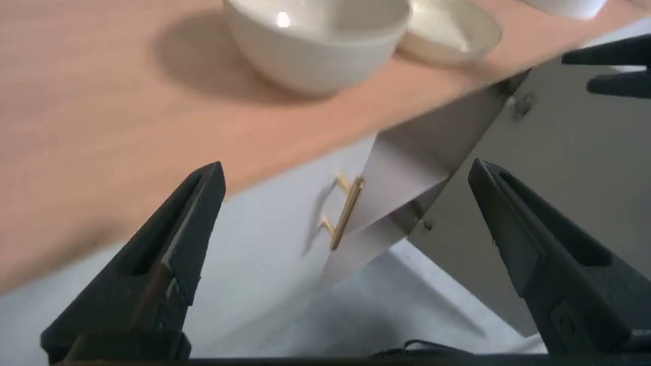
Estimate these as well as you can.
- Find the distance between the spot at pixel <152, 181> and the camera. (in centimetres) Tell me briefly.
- The range from the camera to the spot at pixel <152, 181> is 18.4 cm.
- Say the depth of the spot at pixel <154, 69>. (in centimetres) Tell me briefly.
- The spot at pixel <154, 69> is at a depth of 25.1 cm.
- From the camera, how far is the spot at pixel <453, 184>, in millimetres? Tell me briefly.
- Looking through the camera, the spot at pixel <453, 184> is about 764 mm away.
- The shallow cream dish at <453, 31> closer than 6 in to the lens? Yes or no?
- No.
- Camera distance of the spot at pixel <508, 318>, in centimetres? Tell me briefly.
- Relative to the camera, the spot at pixel <508, 318> sits at a depth of 85.0 cm.
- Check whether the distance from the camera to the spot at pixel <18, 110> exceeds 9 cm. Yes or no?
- Yes.
